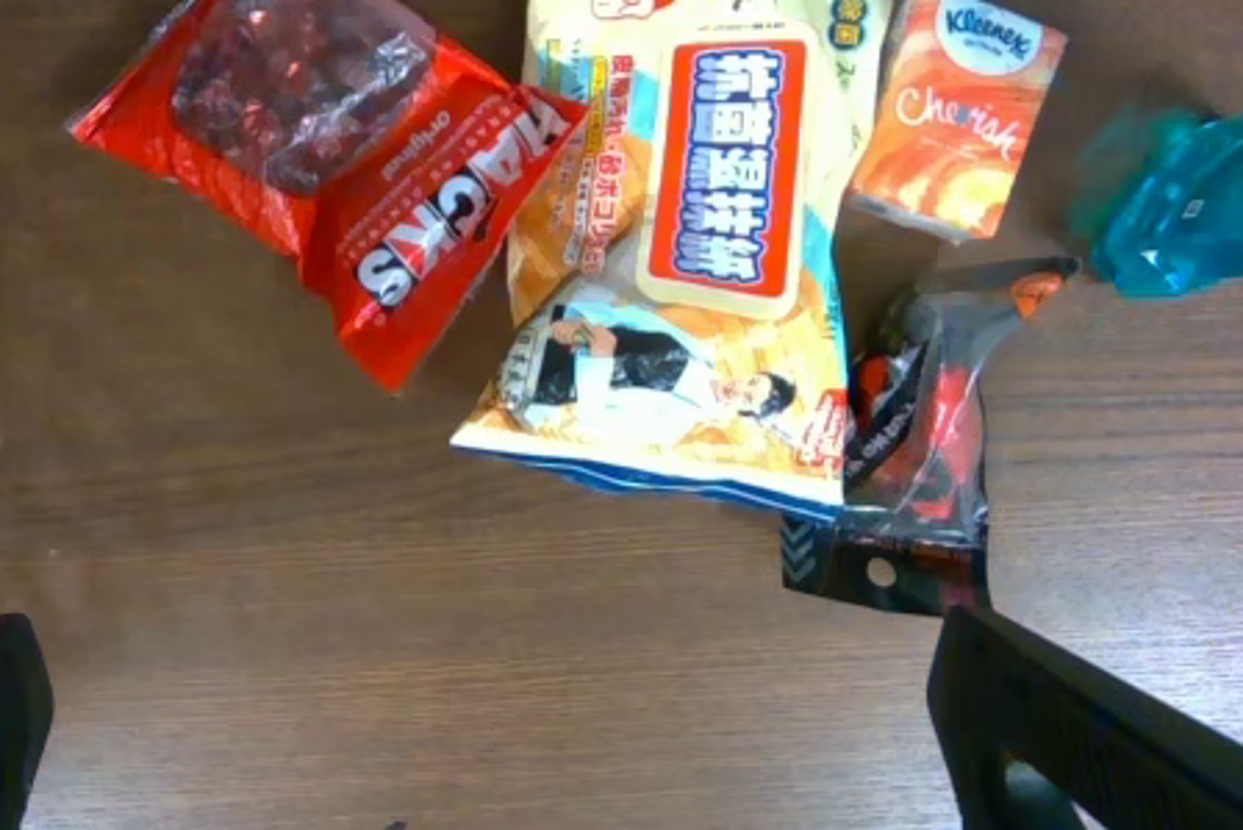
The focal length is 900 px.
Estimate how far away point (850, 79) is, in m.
0.293
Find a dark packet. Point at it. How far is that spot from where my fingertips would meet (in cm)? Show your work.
Where the fingertips would meet: at (486, 659), depth ≈ 9.5 cm
Dark packet: at (892, 559), depth ≈ 31.8 cm
Ahead = object depth − fingertip depth = 31.8 − 9.5 = 22.3 cm
Right of the fingertips ≈ 14.2 cm
Down from the fingertips ≈ 4.4 cm
Straight-line distance = √(ahead² + right² + down²) = √(22.3² + 14.2² + 4.4²) = 26.8 cm
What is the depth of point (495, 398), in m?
0.285
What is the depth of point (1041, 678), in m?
0.077
